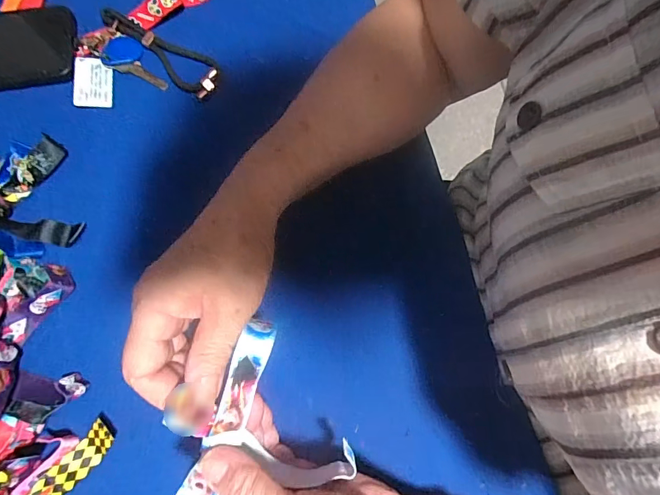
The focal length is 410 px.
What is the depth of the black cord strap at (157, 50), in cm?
37.3
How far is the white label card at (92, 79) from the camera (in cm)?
36.6
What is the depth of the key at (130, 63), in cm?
37.2
